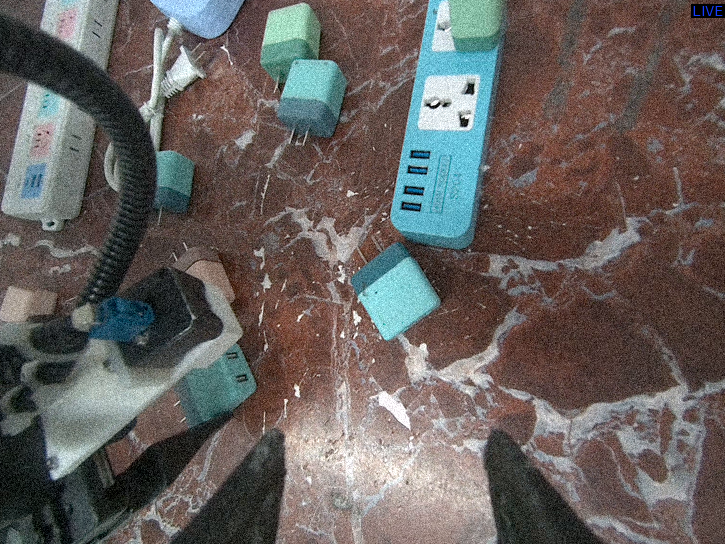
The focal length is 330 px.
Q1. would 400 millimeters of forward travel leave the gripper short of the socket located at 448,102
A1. no

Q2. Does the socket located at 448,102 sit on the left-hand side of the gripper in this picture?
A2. no

